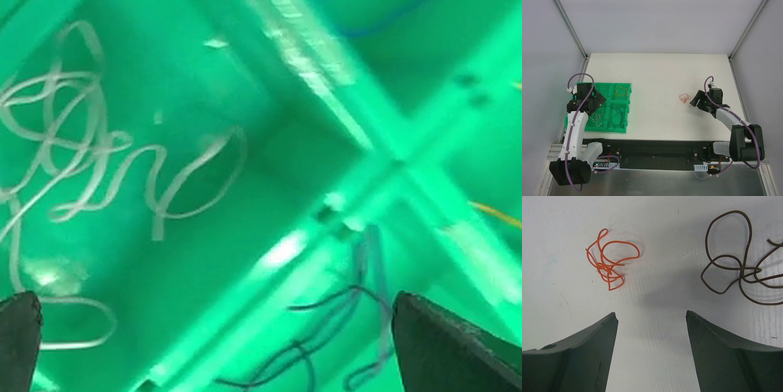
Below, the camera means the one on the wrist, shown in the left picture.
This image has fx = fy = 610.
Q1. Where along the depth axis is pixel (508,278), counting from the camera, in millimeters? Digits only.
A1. 234

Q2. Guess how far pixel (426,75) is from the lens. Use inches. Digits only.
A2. 8.7

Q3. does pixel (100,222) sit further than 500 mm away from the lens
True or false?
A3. false

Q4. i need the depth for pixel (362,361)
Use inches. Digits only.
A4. 12.6

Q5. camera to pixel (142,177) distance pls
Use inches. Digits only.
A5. 10.7

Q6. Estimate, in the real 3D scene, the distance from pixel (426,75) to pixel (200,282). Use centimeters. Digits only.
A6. 11.0

